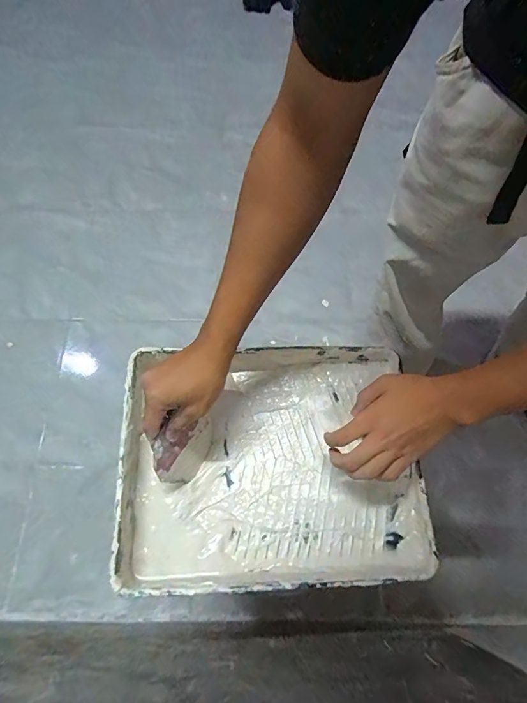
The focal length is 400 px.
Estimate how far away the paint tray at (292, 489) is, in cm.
48.7
